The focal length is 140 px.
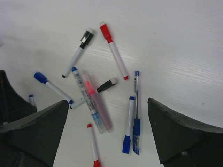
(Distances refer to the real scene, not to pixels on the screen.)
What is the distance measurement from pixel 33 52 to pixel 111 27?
0.183 m

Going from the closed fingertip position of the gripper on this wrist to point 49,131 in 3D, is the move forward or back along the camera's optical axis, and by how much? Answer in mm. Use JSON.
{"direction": "back", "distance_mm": 44}

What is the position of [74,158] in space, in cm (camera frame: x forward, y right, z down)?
(29.0, -8.0, 15.8)

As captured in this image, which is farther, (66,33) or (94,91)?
(66,33)

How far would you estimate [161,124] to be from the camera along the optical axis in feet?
0.353

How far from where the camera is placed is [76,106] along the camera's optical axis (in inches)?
10.74

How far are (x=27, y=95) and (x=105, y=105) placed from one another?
7.52 inches

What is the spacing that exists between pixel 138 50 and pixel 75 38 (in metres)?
0.125

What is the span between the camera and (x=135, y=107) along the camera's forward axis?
9.53 inches

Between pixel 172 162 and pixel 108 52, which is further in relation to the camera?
pixel 108 52

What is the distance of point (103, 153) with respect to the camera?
27.0 centimetres

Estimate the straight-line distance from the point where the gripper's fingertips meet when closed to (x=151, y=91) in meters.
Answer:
0.114

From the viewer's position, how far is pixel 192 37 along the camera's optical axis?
8.40 inches

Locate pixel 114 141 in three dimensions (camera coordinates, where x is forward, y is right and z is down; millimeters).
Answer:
(262, 4, 108)

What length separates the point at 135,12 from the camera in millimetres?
235

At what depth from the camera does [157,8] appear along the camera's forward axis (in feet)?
0.737

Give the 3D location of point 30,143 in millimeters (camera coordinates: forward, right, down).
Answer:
(80, -48, 35)

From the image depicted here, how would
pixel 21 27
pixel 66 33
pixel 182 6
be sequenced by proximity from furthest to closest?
1. pixel 21 27
2. pixel 66 33
3. pixel 182 6

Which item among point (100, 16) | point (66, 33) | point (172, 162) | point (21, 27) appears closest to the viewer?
point (172, 162)

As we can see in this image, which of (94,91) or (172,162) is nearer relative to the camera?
(172,162)

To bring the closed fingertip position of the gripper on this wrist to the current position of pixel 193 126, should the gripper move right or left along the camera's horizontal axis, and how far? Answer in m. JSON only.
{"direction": "right", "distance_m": 0.049}

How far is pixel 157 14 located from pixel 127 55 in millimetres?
82

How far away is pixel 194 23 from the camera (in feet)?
0.693

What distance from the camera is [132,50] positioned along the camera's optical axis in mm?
241

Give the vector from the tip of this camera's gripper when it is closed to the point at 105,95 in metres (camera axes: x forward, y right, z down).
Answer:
(0.112, -0.008, 0.001)

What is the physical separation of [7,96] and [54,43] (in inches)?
5.20

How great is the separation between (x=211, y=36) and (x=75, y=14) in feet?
0.784
